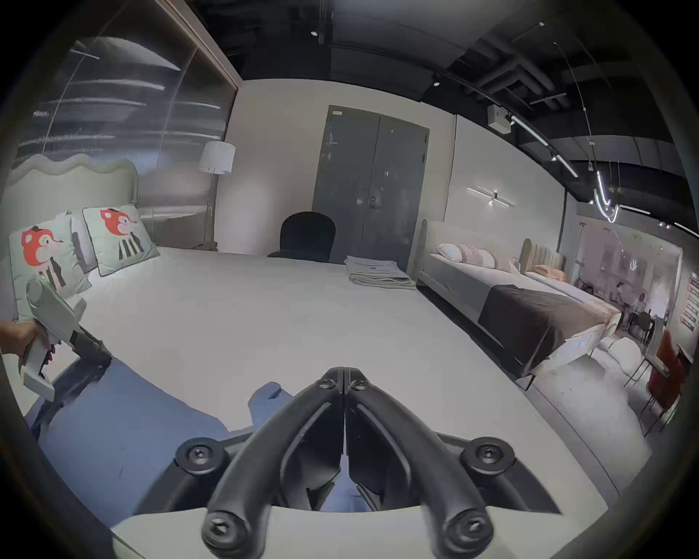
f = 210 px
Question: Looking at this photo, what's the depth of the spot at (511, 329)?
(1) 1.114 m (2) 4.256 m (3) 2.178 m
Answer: 1

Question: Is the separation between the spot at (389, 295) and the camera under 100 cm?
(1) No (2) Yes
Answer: 2

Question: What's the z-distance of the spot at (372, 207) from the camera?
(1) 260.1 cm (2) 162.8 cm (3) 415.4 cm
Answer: 1

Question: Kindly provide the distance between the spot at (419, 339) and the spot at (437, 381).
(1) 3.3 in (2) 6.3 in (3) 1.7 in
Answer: 2

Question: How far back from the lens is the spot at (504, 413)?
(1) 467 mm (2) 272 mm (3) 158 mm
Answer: 2

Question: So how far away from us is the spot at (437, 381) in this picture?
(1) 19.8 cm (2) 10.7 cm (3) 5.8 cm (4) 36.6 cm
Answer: 4

